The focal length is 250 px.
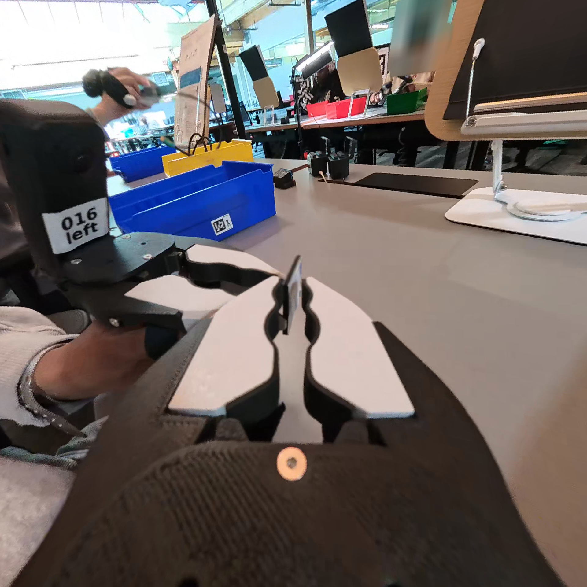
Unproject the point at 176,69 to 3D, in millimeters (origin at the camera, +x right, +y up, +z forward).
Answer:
(-2266, 4334, 4772)

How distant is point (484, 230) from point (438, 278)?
0.499 ft

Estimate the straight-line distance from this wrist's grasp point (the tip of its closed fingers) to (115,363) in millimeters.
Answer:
143

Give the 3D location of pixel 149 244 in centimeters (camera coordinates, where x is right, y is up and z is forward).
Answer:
(-10.6, 3.6, 18.1)

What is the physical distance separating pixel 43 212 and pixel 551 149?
4.157 meters

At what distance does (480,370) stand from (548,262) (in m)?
0.200

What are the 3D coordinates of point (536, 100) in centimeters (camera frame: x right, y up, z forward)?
(26.9, 21.3, 27.2)

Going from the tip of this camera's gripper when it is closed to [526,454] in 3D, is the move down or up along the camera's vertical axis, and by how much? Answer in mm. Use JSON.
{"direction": "down", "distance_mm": 111}

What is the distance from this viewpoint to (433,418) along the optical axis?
2.50 inches

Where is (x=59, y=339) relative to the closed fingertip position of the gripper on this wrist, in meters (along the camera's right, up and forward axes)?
(-0.196, -0.046, 0.061)

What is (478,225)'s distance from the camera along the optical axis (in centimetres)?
38.3

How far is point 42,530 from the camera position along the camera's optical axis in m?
0.179

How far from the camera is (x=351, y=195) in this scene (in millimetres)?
578

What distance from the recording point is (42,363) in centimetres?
18.7

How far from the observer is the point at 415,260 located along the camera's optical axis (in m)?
0.341

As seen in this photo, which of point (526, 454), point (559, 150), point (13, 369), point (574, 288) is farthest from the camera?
point (559, 150)

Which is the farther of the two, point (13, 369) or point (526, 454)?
point (13, 369)

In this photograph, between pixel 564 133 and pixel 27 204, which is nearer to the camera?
pixel 27 204

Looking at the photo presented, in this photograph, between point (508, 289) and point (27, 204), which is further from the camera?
point (508, 289)

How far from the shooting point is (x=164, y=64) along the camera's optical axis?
4834 millimetres

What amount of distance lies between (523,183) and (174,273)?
635 mm

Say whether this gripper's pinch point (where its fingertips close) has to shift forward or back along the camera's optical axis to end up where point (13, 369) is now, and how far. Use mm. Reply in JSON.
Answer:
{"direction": "forward", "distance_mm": 38}

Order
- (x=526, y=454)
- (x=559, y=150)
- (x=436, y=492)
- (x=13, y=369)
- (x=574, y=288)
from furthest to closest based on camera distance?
(x=559, y=150) → (x=574, y=288) → (x=13, y=369) → (x=526, y=454) → (x=436, y=492)

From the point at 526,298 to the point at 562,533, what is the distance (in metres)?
0.204

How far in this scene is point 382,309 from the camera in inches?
10.99

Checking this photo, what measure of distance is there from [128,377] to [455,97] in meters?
0.493

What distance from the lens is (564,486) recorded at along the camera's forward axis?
0.476 feet
